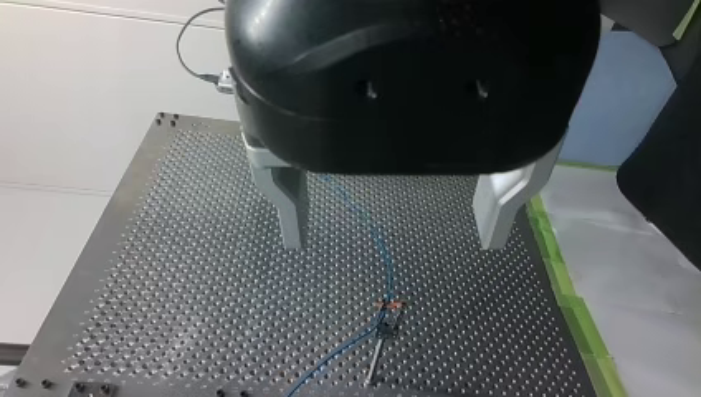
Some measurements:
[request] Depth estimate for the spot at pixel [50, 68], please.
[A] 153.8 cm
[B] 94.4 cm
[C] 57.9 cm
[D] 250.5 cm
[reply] A
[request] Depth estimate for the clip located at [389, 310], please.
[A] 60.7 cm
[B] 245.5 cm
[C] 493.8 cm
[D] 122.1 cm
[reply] A
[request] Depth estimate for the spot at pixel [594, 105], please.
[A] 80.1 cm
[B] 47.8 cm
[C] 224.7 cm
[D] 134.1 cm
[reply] D
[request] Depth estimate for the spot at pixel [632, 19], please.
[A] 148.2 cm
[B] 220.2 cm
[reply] A
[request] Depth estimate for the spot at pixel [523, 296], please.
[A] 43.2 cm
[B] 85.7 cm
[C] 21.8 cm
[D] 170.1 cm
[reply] B
